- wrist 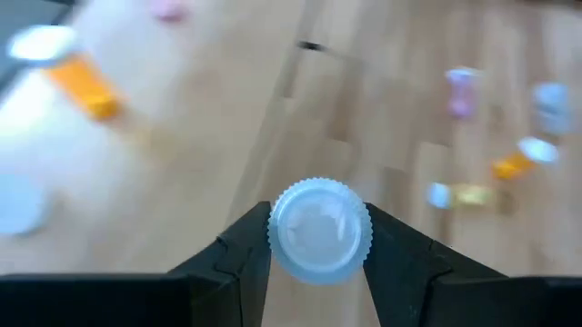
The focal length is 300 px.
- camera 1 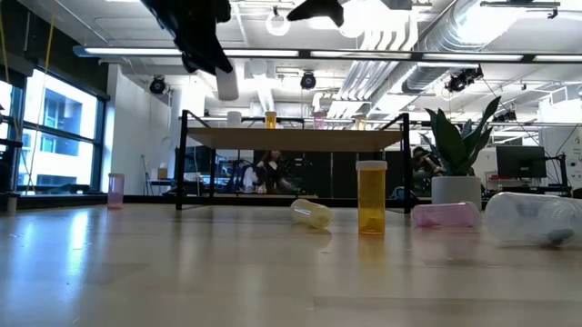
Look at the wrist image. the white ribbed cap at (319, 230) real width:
0.031 m
